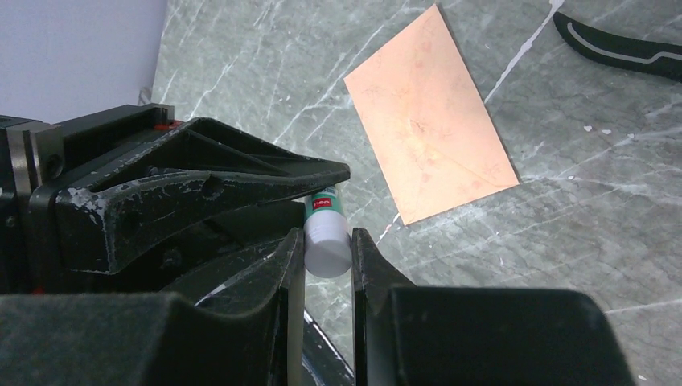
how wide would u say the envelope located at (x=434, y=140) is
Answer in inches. 4.3
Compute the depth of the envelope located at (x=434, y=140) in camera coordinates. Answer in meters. 0.305
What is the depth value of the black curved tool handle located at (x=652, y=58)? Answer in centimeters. 20.4
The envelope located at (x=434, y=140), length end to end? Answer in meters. 0.160
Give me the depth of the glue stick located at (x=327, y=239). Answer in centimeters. 12.8
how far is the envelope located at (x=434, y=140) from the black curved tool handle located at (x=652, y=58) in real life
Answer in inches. 5.9
